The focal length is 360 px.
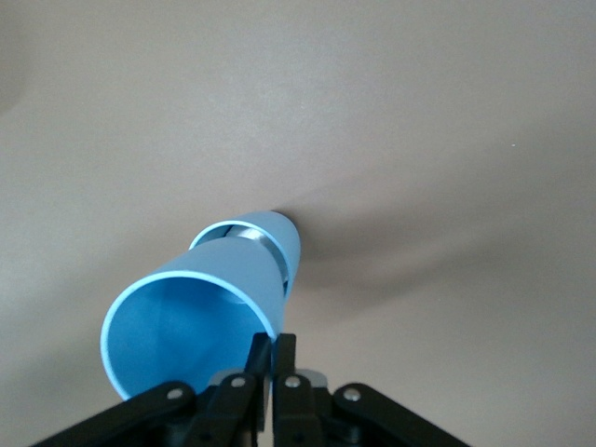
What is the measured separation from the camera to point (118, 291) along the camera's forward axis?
39.8 cm

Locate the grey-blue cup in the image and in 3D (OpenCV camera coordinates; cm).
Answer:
(280, 237), at (-1.4, 1.0, 26.5)

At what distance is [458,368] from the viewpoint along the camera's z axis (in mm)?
354

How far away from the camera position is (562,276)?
0.320m

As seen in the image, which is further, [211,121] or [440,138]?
[211,121]

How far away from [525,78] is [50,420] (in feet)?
2.117

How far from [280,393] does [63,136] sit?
37.8 cm

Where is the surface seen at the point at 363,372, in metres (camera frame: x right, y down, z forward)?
(0.066, 0.152, 0.372)

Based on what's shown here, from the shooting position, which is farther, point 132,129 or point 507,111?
point 132,129

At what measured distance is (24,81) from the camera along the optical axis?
1.190 ft

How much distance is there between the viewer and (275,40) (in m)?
0.317

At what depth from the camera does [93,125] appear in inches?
14.18

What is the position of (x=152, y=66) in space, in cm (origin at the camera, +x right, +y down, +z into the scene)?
(-14.0, -15.0, 33.9)

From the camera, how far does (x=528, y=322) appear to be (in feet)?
1.095

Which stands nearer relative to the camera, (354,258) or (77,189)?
(354,258)

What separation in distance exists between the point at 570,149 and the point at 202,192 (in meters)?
0.329

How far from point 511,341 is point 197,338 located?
295 millimetres

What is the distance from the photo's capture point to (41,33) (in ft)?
1.146
